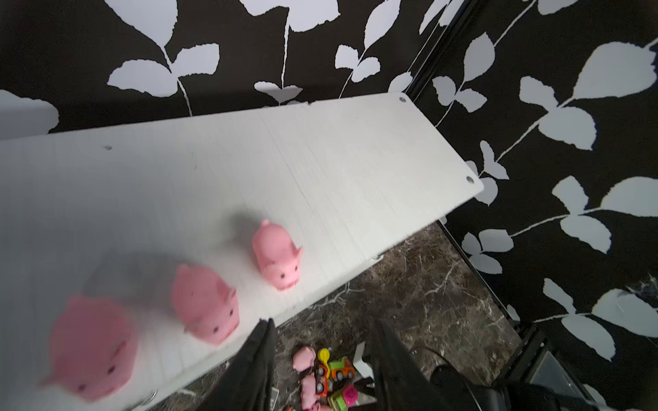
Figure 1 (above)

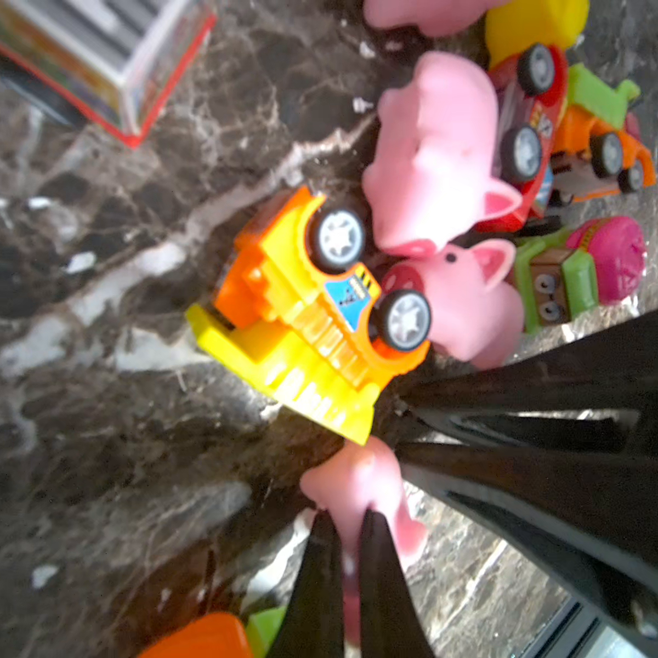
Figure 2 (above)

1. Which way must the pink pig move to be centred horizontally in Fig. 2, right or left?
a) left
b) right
a)
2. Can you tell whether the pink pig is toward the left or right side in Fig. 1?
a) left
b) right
a)
